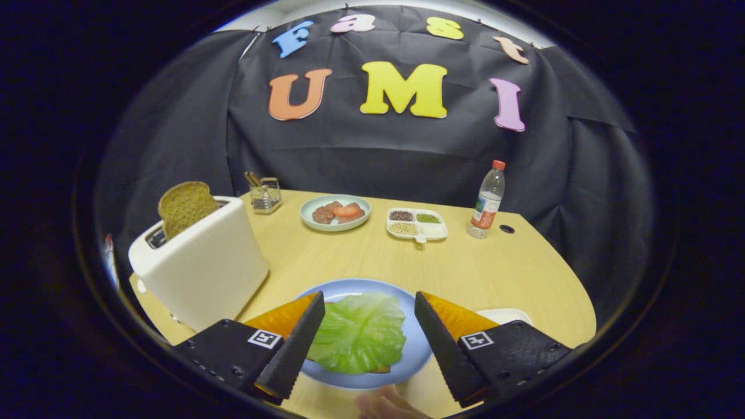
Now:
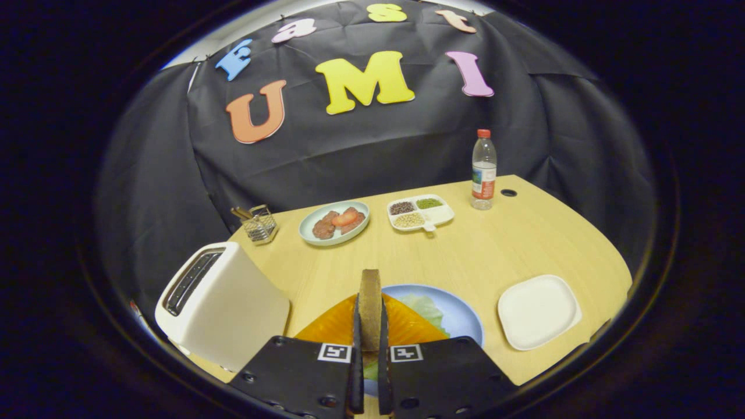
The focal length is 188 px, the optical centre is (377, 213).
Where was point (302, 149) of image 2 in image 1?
[328, 139]
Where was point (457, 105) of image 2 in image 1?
[484, 132]
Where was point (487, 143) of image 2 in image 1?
[499, 175]
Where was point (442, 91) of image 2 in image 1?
[474, 115]
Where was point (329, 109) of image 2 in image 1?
[363, 108]
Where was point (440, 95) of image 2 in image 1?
[471, 120]
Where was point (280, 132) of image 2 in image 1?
[312, 117]
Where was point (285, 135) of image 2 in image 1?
[315, 121]
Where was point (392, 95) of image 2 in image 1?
[426, 108]
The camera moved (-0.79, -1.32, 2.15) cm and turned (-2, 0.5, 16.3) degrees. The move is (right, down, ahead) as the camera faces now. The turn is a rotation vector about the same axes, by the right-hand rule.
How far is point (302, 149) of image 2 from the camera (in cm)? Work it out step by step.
In image 1: (328, 139)
Lens distortion: too large to triangulate
Depth by eye ≈ 66.8 cm
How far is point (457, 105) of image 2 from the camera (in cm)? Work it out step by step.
In image 1: (484, 132)
Lens distortion: too large to triangulate
Depth by eye ≈ 59.7 cm
